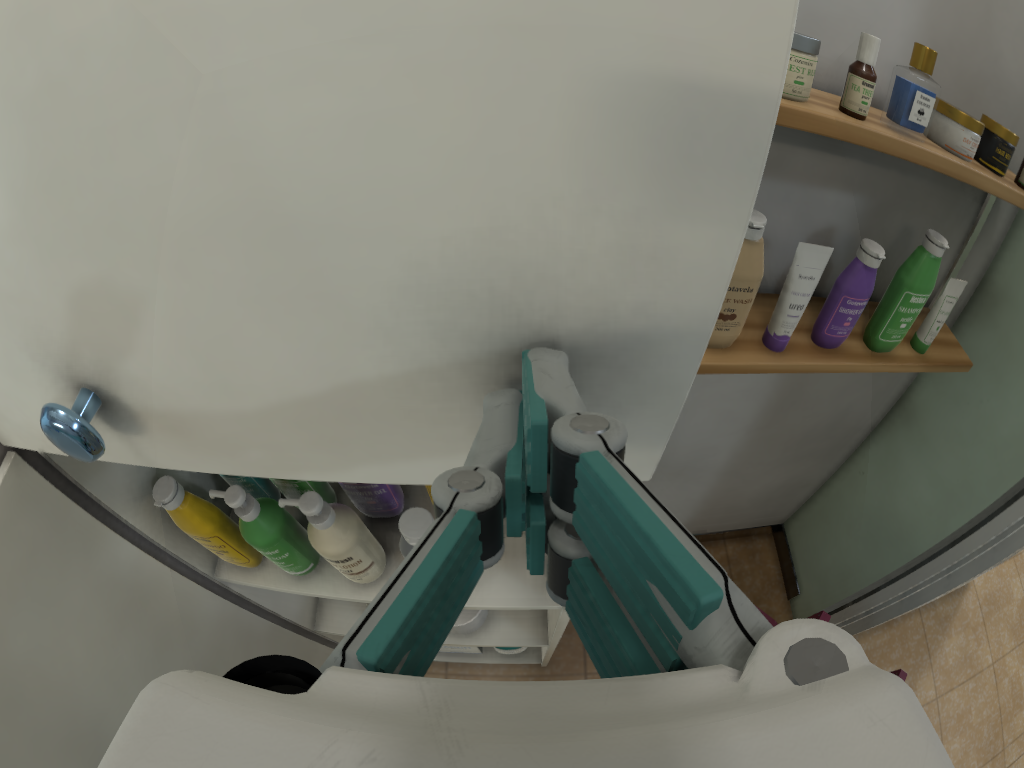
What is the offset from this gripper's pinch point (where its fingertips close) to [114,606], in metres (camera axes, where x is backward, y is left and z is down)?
(-0.178, 0.417, 0.216)

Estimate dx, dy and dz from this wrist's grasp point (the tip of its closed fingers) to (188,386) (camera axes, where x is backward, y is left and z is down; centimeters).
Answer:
(-2.0, 13.2, -1.5)

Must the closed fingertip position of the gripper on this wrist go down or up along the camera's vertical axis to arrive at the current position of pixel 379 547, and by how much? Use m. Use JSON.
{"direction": "down", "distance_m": 0.177}

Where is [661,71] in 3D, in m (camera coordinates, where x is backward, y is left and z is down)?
(-0.074, -0.030, -0.063)

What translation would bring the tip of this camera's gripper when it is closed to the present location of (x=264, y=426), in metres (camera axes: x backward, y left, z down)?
(-0.040, 0.106, 0.002)

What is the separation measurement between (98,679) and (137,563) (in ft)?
0.47

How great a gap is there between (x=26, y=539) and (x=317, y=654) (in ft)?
2.27

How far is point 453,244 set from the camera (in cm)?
10.8

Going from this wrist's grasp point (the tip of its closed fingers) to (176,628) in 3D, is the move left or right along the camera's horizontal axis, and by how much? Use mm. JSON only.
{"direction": "left", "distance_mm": 414}

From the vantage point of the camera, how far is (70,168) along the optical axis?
0.08m

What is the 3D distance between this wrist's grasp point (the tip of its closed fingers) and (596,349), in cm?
3.4

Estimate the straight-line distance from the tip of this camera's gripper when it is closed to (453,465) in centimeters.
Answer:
6.8

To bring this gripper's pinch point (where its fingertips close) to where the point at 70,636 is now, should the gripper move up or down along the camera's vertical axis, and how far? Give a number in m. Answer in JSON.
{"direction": "down", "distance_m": 0.222}

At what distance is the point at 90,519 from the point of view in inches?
11.85

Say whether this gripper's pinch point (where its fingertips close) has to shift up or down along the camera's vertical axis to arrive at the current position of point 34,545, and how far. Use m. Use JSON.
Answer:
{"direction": "down", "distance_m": 0.125}

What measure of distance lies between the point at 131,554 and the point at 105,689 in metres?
0.16

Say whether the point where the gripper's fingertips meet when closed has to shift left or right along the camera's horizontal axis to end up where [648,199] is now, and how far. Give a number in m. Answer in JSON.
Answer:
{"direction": "right", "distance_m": 0.028}

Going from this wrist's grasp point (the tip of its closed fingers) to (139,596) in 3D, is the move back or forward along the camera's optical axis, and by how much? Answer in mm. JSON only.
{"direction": "forward", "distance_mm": 220}

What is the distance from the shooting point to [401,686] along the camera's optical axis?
3.8cm

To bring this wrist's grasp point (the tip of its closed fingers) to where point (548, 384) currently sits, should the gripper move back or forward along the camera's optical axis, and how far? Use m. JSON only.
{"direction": "back", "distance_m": 0.023}
